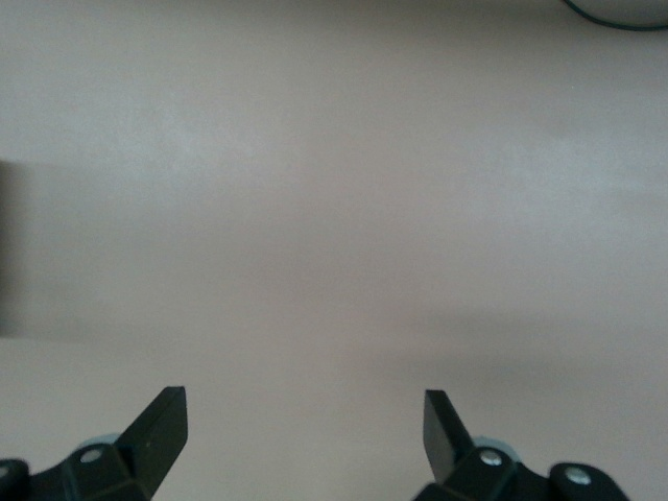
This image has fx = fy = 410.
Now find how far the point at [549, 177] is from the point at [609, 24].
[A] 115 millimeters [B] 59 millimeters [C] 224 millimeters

C

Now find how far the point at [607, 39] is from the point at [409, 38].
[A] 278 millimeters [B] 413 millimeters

A

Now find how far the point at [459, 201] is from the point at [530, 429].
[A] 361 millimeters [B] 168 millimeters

A

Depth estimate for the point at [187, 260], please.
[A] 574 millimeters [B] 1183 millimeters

A

